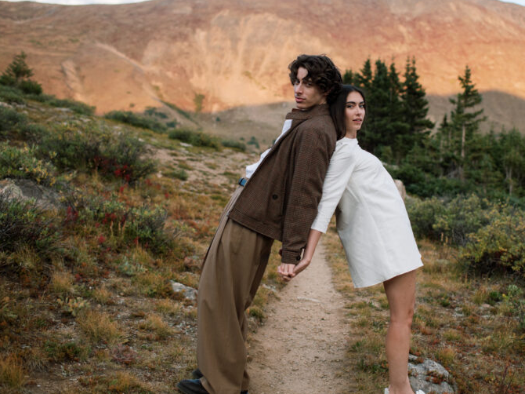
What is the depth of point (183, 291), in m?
4.816
